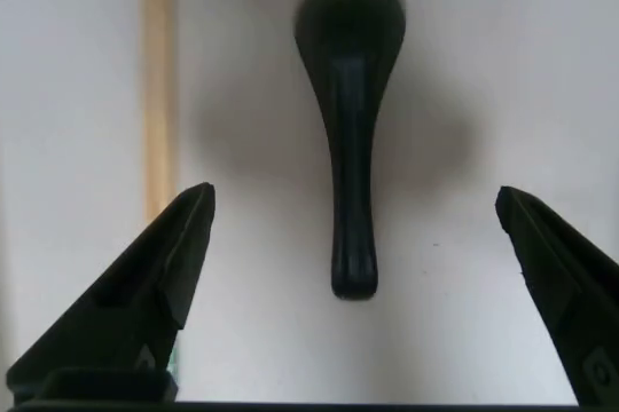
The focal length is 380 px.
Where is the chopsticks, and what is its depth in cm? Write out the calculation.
Position in the image: (157, 115)
Edge pixels: (143, 111), (176, 111)
Size in the image = 176 - 143 = 33 px
Actual size ≈ 1.7 cm
Distance from the camera = focal length * actual size / size in the image = 380 * 1.7 / 33 = 19.6 cm
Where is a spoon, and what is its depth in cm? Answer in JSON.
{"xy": [351, 149], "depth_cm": 16.9}
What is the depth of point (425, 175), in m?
0.182
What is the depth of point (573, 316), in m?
0.090
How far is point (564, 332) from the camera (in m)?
0.093
